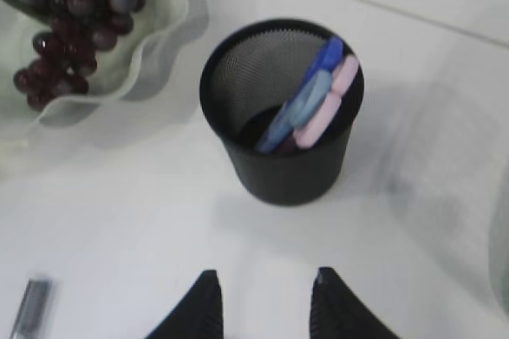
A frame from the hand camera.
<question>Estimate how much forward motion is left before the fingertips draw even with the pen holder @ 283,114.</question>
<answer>About 141 mm, forward only.</answer>
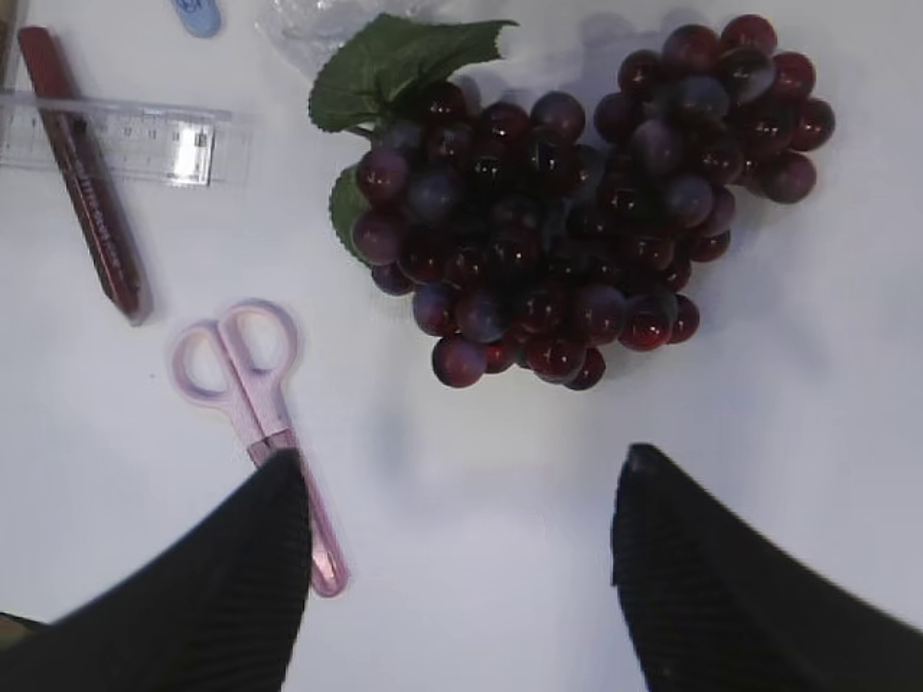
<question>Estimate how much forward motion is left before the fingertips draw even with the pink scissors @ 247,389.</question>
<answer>About 151 mm, forward only.</answer>
